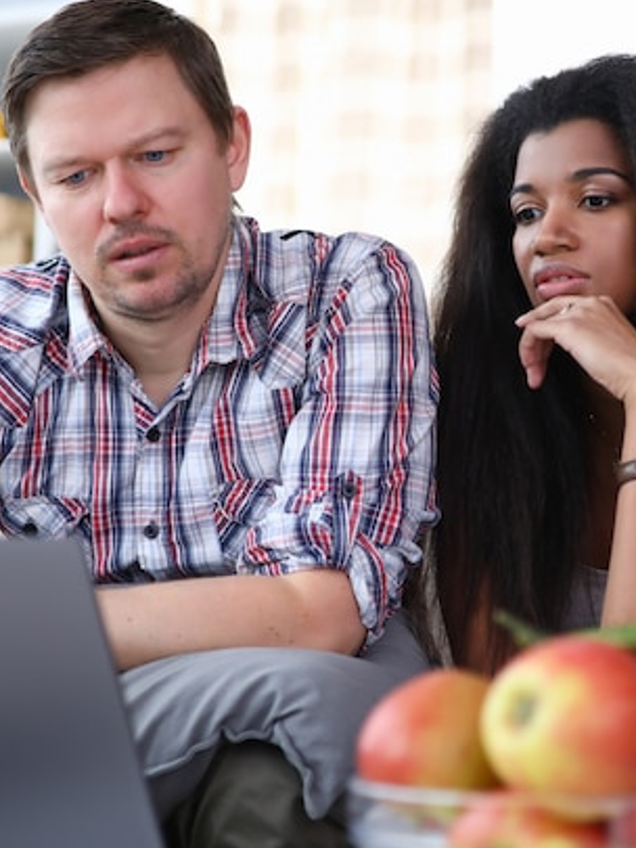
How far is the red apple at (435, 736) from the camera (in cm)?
49.7
